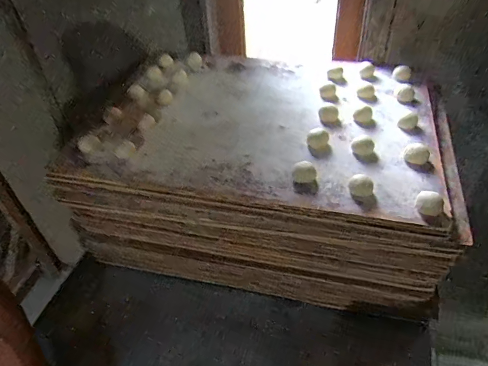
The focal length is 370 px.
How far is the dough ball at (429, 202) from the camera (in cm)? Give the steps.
Endpoints: (414, 203), (443, 203)
Actual size: about 3.6 cm
Apparent size = 443 - 414 = 29 px
Distance from the camera = focal length * actual size / apparent size = 370 * 3.6 / 29 = 45.9 cm
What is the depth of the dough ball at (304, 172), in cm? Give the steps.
Endpoints: (292, 172), (316, 172)
Actual size: about 3.4 cm
Apparent size = 316 - 292 = 24 px
Distance from the camera = focal length * actual size / apparent size = 370 * 3.4 / 24 = 52.4 cm
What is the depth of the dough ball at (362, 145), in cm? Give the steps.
Endpoints: (350, 145), (374, 145)
Actual size: about 3.6 cm
Apparent size = 374 - 350 = 24 px
Distance from the camera = focal length * actual size / apparent size = 370 * 3.6 / 24 = 55.5 cm
